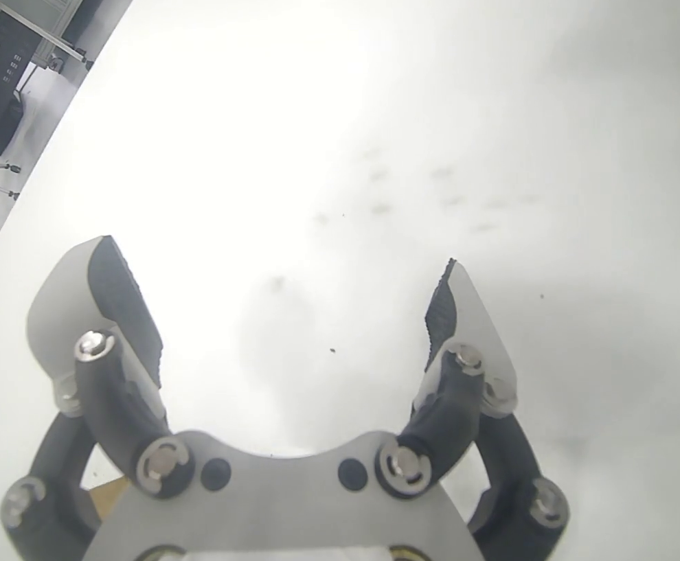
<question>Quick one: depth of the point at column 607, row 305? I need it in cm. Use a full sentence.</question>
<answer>Looking through the camera, the point at column 607, row 305 is about 12.3 centimeters away.</answer>
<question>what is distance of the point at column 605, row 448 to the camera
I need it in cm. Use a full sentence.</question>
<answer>In camera coordinates, the point at column 605, row 448 has a depth of 11.9 centimeters.</answer>
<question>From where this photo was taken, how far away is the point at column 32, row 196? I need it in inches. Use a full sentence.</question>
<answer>The point at column 32, row 196 lies at roughly 12.3 inches from the camera.</answer>
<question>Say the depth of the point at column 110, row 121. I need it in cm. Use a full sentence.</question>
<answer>Looking through the camera, the point at column 110, row 121 is about 26.6 centimeters away.</answer>
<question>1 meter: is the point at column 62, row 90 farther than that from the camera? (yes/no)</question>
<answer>Yes</answer>
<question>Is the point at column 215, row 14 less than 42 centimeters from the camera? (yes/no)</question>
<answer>Yes</answer>
